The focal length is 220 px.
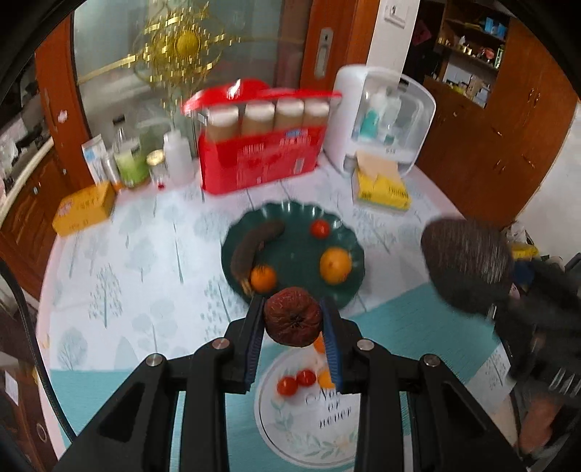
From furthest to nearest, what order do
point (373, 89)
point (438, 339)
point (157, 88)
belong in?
point (373, 89) → point (157, 88) → point (438, 339)

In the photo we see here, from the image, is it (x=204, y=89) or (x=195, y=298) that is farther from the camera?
(x=204, y=89)

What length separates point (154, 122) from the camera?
1.218 feet

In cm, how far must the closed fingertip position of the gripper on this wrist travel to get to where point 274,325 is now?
2.7

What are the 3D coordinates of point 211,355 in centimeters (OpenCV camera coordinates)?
(-2.8, 4.0, 7.1)

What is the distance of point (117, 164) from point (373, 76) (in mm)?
659

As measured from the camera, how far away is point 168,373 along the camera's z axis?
0.065 metres

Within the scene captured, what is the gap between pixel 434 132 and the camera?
153.1 cm

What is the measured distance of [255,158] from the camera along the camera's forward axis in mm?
410

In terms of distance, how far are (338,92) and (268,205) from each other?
0.298 metres

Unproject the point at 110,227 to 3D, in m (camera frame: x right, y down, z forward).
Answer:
(-0.397, -0.042, 0.379)

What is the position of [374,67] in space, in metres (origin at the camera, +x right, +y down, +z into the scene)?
(0.192, -0.403, 0.356)

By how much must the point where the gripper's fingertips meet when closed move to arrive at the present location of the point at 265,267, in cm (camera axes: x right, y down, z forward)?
(-3.4, -0.4, 19.8)

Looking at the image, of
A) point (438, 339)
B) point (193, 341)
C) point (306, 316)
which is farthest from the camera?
point (438, 339)

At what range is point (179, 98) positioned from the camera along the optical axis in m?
0.423

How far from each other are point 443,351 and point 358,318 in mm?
186

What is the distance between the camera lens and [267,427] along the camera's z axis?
22.0cm

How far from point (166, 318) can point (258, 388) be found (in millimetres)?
171

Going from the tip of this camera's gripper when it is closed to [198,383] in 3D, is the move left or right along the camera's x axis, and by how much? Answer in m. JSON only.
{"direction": "left", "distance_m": 0.029}

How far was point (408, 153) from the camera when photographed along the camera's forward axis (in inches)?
19.59

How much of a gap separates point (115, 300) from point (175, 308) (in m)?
0.124

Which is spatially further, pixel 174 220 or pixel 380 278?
pixel 174 220

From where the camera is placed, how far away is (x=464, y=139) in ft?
4.227

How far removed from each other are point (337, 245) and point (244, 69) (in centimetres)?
49.4

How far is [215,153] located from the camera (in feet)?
1.171

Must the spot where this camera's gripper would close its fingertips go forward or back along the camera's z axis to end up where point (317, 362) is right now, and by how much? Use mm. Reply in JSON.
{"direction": "forward", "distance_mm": 153}

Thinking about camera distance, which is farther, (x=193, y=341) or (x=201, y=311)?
(x=201, y=311)
